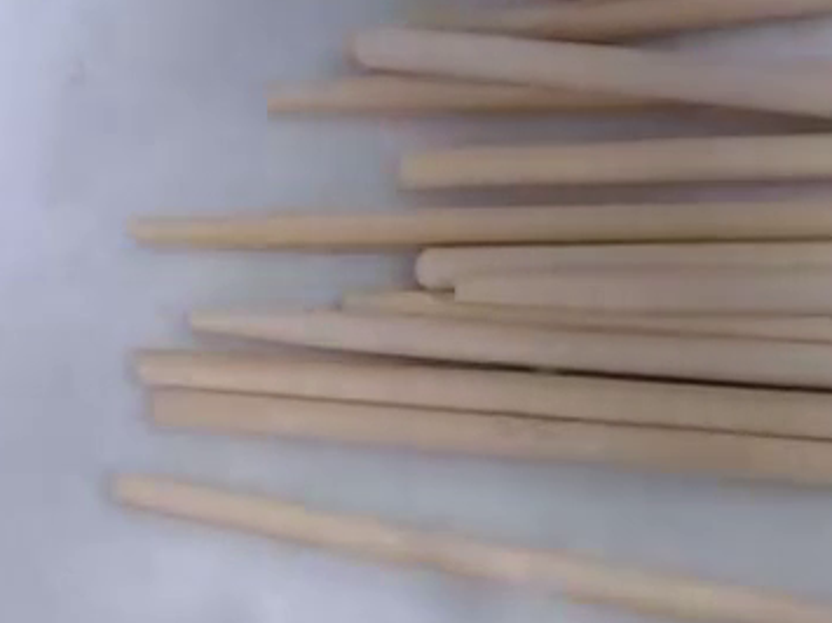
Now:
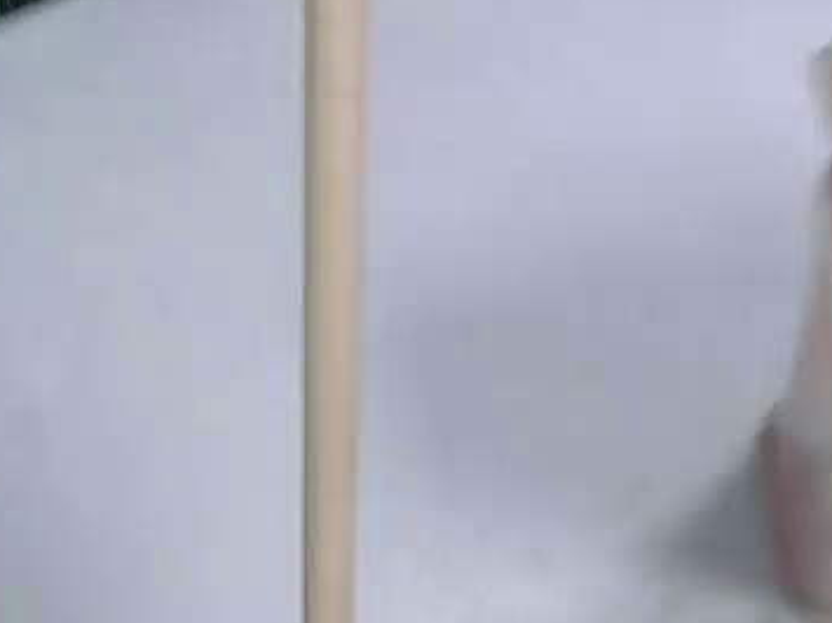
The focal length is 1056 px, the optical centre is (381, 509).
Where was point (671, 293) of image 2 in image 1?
out of view
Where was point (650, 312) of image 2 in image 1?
out of view
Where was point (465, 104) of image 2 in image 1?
out of view
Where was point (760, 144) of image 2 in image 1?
out of view
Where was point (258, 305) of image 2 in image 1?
out of view
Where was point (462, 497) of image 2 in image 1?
out of view
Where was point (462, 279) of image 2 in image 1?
out of view
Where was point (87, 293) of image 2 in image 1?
out of view
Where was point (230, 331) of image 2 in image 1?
out of view
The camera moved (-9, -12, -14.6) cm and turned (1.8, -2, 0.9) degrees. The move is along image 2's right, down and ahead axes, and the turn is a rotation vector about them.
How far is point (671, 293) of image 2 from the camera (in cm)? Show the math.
In image 1: out of view, so can't triangulate
Depth by eye ≈ 32.4 cm
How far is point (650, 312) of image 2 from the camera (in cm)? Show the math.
In image 1: out of view, so can't triangulate
Depth by eye ≈ 32.5 cm
